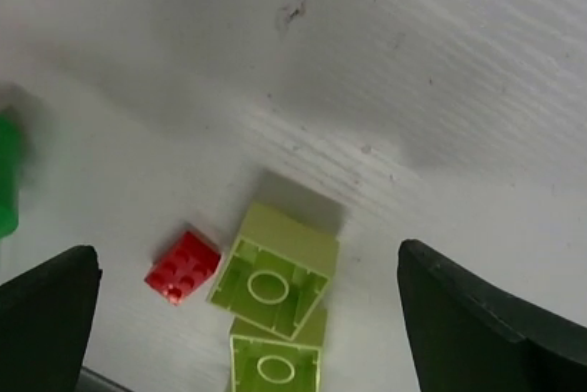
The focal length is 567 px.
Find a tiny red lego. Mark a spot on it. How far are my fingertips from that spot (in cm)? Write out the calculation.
Where the fingertips would meet: pixel (247, 254), depth ≈ 14.9 cm
Tiny red lego: pixel (181, 267), depth ≈ 20.0 cm
Ahead = object depth - fingertip depth = 20.0 - 14.9 = 5.1 cm
Right of the fingertips ≈ -2.5 cm
Down from the fingertips ≈ 1.1 cm
Total distance = sqrt(ahead^2 + right^2 + down^2) = sqrt(5.1^2 + (-2.5)^2 + 1.1^2) = 5.8 cm
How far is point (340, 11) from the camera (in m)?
0.152
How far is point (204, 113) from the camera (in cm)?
17.5
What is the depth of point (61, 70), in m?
0.178
